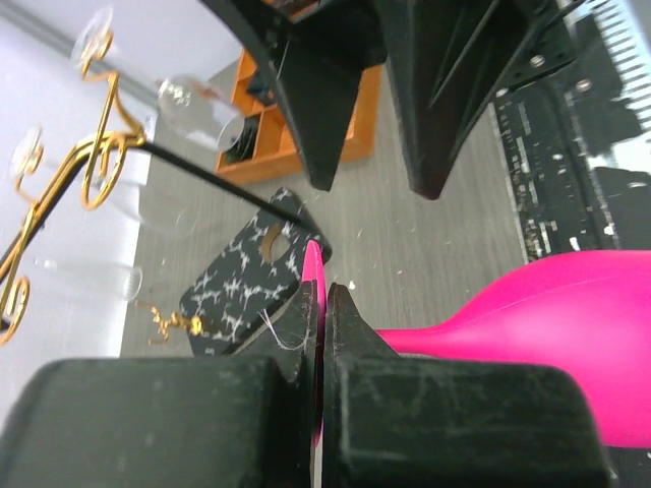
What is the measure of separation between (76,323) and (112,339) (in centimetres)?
7.0

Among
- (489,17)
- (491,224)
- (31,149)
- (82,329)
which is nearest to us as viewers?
(489,17)

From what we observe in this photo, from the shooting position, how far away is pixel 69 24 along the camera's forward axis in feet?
2.536

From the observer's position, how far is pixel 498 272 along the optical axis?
37.9 centimetres

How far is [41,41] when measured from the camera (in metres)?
0.780

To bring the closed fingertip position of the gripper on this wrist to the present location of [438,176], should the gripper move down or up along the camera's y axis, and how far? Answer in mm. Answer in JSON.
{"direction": "up", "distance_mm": 45}

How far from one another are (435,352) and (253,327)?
0.415 metres

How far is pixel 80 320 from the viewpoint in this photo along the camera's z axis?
0.718 metres

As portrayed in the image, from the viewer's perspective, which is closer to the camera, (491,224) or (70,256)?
(491,224)

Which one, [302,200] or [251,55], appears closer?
[251,55]

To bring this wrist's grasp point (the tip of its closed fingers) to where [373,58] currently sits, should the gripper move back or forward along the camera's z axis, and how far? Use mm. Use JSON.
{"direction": "forward", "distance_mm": 72}

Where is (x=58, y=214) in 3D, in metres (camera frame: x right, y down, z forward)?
(-0.495, -0.058, 0.732)

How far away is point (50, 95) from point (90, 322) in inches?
17.85

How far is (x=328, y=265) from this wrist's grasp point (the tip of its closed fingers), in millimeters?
354

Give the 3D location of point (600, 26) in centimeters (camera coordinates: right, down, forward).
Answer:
(26.9, -21.3, 38.5)

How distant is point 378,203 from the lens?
48.5cm

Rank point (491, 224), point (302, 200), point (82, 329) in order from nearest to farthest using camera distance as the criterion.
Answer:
point (491, 224) < point (302, 200) < point (82, 329)

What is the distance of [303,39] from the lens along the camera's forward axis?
8.32 inches

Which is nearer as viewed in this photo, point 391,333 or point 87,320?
point 391,333

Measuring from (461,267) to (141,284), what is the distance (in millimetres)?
605

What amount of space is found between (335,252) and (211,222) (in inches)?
10.94

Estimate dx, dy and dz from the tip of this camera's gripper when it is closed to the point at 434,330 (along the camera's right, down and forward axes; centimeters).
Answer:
(4.5, 1.7, 0.6)

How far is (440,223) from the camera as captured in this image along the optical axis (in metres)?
0.429

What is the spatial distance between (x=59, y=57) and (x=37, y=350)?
22.98 inches

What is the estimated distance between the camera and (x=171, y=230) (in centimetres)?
74.4

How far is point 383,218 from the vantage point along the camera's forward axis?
475 mm

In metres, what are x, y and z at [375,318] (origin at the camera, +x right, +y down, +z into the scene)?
(0.056, 0.081, 0.442)
